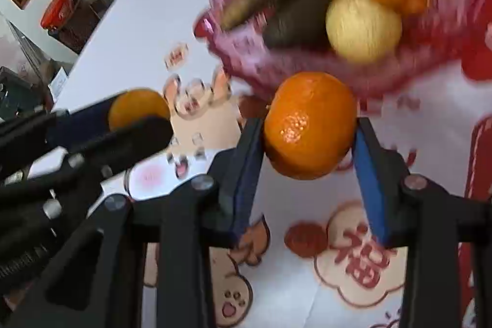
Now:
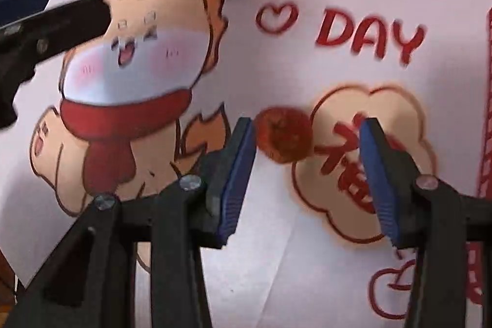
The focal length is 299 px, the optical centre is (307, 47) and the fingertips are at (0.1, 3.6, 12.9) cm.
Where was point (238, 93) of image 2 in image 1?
[273, 208]
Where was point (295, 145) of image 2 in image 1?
[315, 245]
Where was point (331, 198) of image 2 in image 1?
[341, 279]
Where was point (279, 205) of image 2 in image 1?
[305, 284]
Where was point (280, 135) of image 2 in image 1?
[304, 240]
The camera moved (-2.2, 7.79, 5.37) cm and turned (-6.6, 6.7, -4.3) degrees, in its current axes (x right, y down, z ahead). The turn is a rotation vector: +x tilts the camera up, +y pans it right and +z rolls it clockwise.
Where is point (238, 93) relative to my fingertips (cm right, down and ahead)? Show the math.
In image 1: (273, 208)
Lens distortion: too large to triangulate
Estimated depth ≈ 18.5 cm
Right of the camera ≈ -4.4 cm
Down from the camera ≈ 3.0 cm
Offset = (right, down, depth) − fingertips = (-4.4, 3.0, 18.5) − (0.1, 3.6, 12.9) = (-4.5, -0.6, 5.6) cm
If I closed now, would that point be between the fingertips? no
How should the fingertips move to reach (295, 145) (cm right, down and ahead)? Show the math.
In image 1: (315, 245)
Lens distortion: too large to triangulate
Estimated depth ≈ 14.4 cm
Right of the camera ≈ -0.6 cm
Down from the camera ≈ 4.9 cm
Offset = (right, down, depth) − fingertips = (-0.6, 4.9, 14.4) − (0.1, 3.6, 12.9) = (-0.7, 1.3, 1.5) cm
If I closed now, would that point be between the fingertips? maybe
